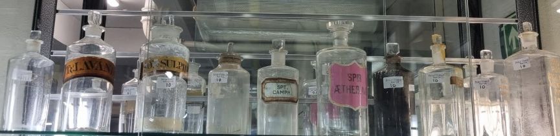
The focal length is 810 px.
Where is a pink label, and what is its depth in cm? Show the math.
Location: (348, 85)
Opposite edges: (342, 65), (355, 109)
Span in pixels = sqrt((355 - 342)^2 + (109 - 65)^2) = 46 px
True span: about 8.2 cm
Depth = focal length * true span / span in pixels = 810 * 8.2 / 46 = 144.4 cm
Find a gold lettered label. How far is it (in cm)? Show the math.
Location: (89, 68)
Opposite edges: (64, 68), (114, 68)
Span in pixels = 114 - 64 = 50 px
True span: about 8.8 cm
Depth = focal length * true span / span in pixels = 810 * 8.8 / 50 = 142.6 cm
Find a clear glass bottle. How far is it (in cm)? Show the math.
Location: (87, 81)
Opposite edges: (82, 130), (95, 11)
Span in pixels = sqrt((95 - 82)^2 + (130 - 11)^2) = 120 px
True span: about 22.1 cm
Depth = focal length * true span / span in pixels = 810 * 22.1 / 120 = 149.2 cm
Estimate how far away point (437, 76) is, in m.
1.55
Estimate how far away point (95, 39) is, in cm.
154.7
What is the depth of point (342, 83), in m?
1.43
